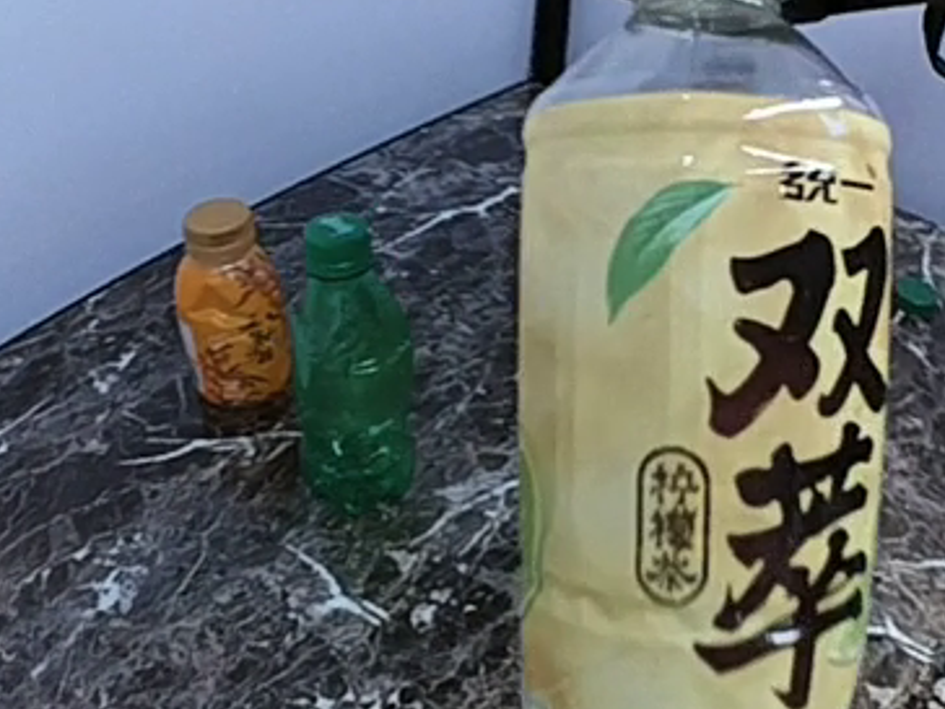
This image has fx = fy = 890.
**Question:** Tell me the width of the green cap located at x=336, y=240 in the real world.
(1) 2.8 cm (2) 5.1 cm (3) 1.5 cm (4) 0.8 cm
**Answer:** 1

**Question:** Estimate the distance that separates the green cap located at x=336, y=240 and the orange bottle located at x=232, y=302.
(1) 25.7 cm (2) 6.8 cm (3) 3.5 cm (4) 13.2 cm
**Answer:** 4

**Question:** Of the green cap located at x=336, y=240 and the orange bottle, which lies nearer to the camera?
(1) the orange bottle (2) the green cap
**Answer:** 2

